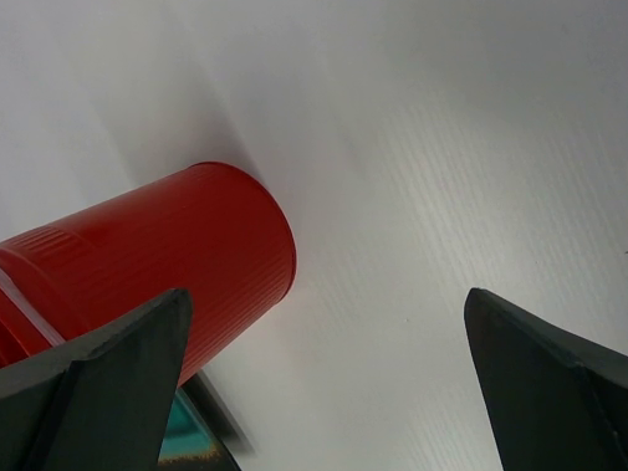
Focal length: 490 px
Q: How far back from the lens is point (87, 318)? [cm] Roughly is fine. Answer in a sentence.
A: The camera is separated from point (87, 318) by 19 cm.
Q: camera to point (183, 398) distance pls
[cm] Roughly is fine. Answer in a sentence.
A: Looking through the camera, point (183, 398) is about 41 cm away.
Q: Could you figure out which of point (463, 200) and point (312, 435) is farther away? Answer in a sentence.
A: Between point (463, 200) and point (312, 435), the greater distance from the camera belongs to point (312, 435).
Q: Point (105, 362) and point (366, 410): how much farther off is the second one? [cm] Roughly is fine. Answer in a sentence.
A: With point (105, 362) set to zero depth, point (366, 410) sits at 22 cm.
